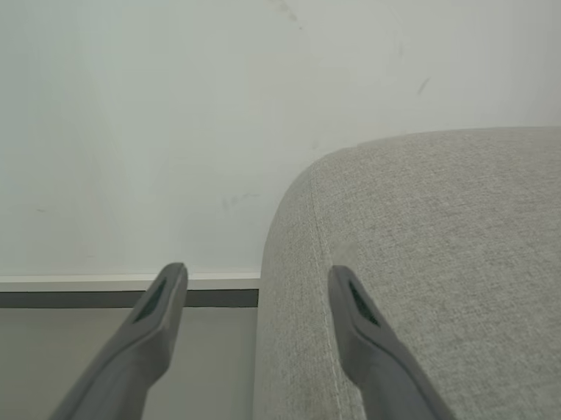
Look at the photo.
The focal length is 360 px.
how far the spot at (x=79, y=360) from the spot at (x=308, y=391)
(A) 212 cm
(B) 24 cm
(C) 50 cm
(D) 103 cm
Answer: C
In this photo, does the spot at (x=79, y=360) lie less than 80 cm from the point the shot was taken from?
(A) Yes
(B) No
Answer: A
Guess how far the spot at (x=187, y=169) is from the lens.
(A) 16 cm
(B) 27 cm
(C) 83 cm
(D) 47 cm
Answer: D
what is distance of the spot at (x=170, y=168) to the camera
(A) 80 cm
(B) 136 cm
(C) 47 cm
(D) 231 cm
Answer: C
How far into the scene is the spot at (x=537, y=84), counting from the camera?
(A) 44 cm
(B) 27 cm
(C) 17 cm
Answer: A
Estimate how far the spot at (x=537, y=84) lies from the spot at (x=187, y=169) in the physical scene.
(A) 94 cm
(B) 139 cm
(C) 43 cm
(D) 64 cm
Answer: C
